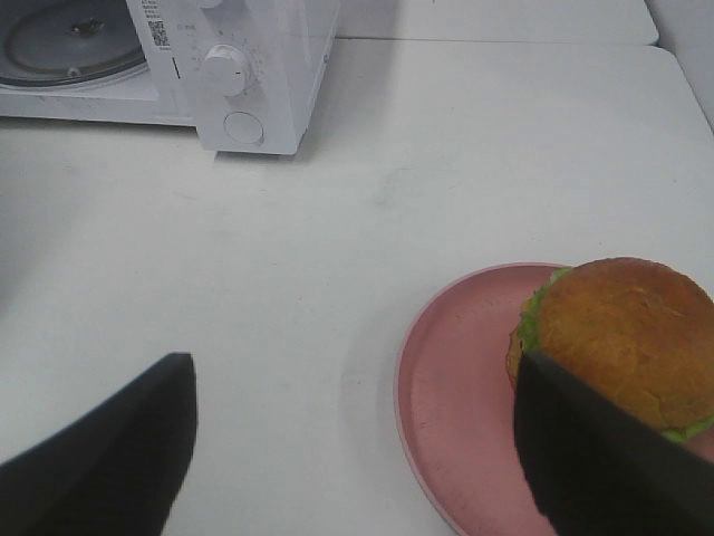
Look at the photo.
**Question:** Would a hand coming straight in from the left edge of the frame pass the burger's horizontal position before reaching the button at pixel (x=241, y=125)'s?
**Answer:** no

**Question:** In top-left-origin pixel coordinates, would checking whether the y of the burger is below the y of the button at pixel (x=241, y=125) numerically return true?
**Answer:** no

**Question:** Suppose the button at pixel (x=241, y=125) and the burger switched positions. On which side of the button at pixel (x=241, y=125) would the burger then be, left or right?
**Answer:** left

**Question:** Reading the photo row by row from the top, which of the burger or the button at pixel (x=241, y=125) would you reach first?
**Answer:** the button

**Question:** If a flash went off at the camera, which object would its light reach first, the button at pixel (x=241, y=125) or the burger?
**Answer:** the burger

